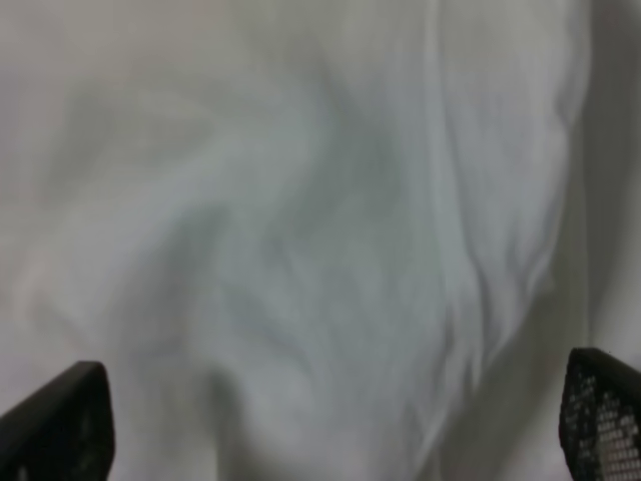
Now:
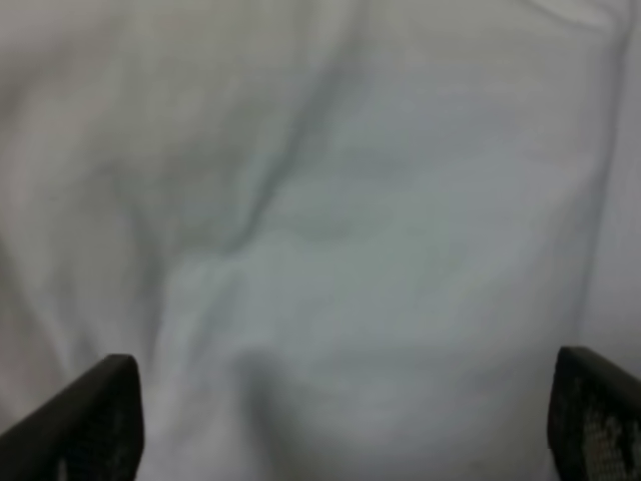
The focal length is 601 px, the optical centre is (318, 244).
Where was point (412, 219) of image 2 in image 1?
out of view
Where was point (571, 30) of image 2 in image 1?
out of view
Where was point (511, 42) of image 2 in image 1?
out of view
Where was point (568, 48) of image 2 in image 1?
out of view
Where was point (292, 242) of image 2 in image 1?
out of view
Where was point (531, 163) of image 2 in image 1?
out of view
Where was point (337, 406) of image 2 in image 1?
out of view
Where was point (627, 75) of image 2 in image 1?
out of view
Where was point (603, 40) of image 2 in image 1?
out of view
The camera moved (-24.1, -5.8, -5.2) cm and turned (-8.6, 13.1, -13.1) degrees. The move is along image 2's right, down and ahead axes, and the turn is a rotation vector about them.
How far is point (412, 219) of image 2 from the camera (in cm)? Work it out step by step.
In image 1: out of view, so can't triangulate
Estimated depth ≈ 18.2 cm
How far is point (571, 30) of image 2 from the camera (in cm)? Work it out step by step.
In image 1: out of view, so can't triangulate
Estimated depth ≈ 17.3 cm
